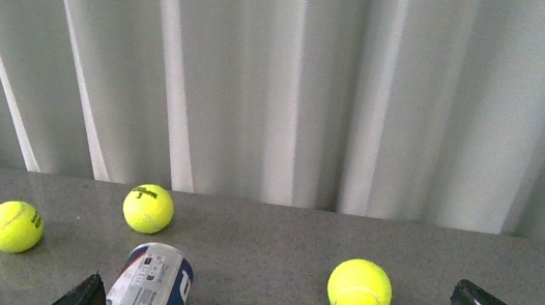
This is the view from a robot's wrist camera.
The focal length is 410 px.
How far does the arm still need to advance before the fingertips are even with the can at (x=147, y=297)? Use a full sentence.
Along the tool axis, the can at (x=147, y=297) sits beyond the tool tip by 21.3 centimeters.
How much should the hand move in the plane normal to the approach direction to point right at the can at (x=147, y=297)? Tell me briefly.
The gripper should go 9.3 centimeters left and 20.7 centimeters down.
